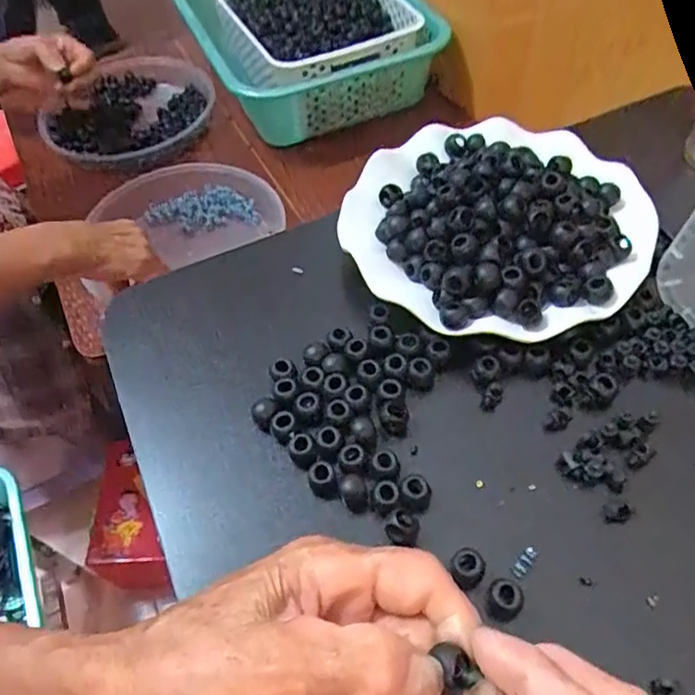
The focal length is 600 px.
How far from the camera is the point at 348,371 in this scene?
1.056ft

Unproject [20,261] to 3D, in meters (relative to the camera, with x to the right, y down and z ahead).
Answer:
(-0.286, -0.076, 0.525)

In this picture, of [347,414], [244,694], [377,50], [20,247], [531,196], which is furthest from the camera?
[377,50]

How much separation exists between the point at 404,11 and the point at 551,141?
0.43 meters

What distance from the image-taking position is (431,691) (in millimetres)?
196

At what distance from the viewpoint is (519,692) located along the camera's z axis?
0.591 ft

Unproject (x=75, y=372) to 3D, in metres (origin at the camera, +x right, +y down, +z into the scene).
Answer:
(-0.364, 0.034, 0.805)

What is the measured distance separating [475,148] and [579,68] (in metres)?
0.41

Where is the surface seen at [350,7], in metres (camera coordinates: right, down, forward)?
(0.004, -0.412, 0.728)

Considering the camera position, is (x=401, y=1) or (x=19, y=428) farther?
(x=19, y=428)

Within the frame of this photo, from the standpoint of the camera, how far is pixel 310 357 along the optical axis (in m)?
0.33

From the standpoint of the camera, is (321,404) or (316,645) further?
(321,404)

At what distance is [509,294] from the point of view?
12.64 inches

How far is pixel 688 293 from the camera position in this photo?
0.34 meters

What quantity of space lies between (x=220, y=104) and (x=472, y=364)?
1.798 ft

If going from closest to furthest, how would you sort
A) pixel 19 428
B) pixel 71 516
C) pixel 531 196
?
pixel 531 196
pixel 19 428
pixel 71 516

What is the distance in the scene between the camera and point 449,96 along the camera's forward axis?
79.5 cm

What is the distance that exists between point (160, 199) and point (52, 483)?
0.62 metres

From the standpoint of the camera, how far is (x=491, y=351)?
32.4cm

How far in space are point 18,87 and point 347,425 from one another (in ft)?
2.85

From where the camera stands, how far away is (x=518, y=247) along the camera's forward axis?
0.34m

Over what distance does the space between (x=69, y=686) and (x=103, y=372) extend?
0.65 meters

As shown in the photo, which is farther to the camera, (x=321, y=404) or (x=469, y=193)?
(x=469, y=193)
